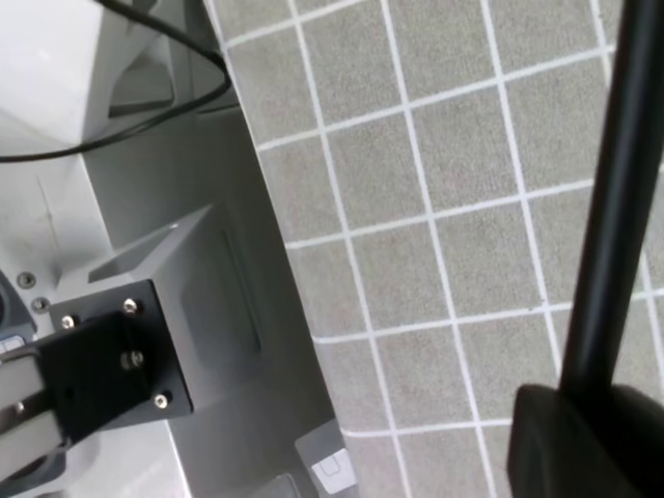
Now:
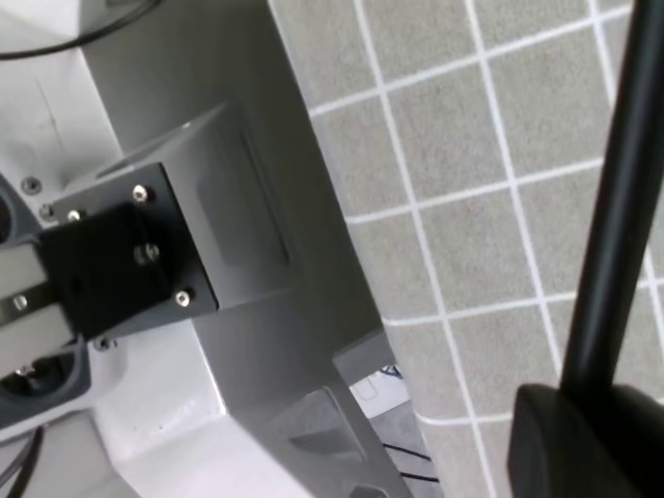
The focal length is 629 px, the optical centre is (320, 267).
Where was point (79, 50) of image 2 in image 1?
[80, 156]
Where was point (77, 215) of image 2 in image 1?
[71, 320]
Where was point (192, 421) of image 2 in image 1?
out of view
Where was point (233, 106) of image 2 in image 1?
[218, 207]
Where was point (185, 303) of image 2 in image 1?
[162, 405]
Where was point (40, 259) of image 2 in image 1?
[39, 370]
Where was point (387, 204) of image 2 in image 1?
[349, 330]
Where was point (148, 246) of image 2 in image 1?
[134, 353]
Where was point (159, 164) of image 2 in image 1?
[149, 280]
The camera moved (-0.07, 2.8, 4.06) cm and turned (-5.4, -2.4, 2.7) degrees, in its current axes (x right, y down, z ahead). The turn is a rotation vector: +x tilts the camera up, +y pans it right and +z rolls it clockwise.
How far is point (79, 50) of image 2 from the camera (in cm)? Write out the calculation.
Match in image 1: (80, 156)
Lens distortion: small
With the camera's turn undone = (80, 156) rotated by (5.4, 2.4, -2.7) degrees = (99, 107)
Shift in y = 107 - 50 = 57 px
Pixels from centre = 107 - 267 = -160 px
Depth = (focal length * move down - pixels from centre * move ahead) / shift = (629 * 2.8 - (-160) * 4.06) / 57 = (1761.2 - (-649.6)) / 57 = 2410.8 / 57 = 42.3 cm
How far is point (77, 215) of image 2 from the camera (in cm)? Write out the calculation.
Match in image 1: (71, 320)
Lens distortion: small
With the camera's turn undone = (71, 320) rotated by (5.4, 2.4, -2.7) degrees = (103, 271)
Shift in y = 271 - 215 = 56 px
Pixels from centre = 271 - 267 = 4 px
Depth = (focal length * move down - pixels from centre * move ahead) / shift = (629 * 2.8 - 4 * 4.06) / 56 = (1761.2 - 16.24) / 56 = 1744.96 / 56 = 31.2 cm
